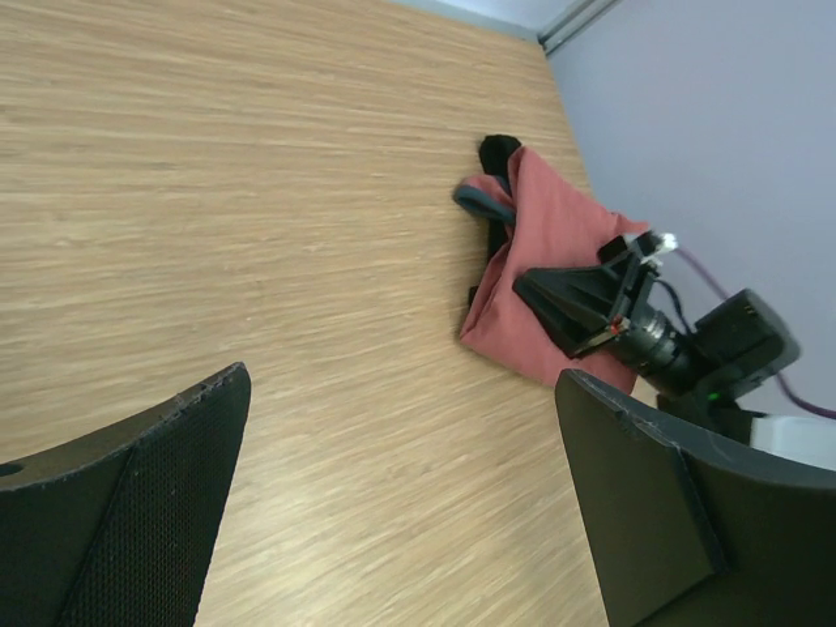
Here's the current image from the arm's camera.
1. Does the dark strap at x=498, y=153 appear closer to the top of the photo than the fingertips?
Yes.
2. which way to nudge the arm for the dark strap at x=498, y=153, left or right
The dark strap at x=498, y=153? right.
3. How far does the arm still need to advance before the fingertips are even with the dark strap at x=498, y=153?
15.6 in or so.
